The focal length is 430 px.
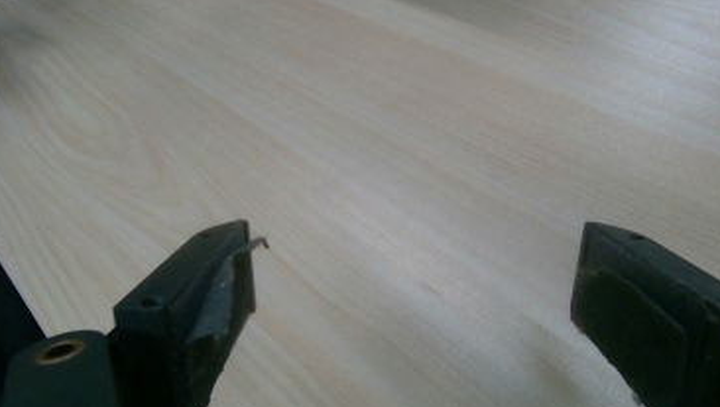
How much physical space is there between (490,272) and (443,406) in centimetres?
4.3

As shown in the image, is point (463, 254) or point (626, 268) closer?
point (626, 268)

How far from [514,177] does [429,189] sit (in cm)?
3.0

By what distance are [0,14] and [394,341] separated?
1.118 ft

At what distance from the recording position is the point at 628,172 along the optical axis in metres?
0.143

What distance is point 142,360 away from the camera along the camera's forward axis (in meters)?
0.064

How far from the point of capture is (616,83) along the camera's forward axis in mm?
164

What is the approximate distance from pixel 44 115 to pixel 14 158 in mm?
28

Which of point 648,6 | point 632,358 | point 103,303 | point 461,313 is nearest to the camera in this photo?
point 632,358

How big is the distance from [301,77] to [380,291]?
0.113 meters

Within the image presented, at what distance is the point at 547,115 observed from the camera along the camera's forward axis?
0.162m

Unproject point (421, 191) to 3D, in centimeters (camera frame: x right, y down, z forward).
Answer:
(2.3, -0.4, 15.5)

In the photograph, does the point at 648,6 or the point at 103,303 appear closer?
the point at 103,303

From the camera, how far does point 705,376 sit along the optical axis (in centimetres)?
6.1

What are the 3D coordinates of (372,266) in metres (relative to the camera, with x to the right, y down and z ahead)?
(0.004, 0.021, 0.143)

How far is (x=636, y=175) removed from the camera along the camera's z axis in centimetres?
14.1

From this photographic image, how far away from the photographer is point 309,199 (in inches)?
6.44

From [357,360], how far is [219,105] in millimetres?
136

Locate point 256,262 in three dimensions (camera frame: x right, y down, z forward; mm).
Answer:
(-37, 21, 154)

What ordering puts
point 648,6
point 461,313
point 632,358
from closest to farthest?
point 632,358 < point 461,313 < point 648,6

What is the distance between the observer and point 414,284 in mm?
137

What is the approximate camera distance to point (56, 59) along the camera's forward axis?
0.825 feet

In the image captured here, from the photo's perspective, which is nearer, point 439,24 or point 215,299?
point 215,299
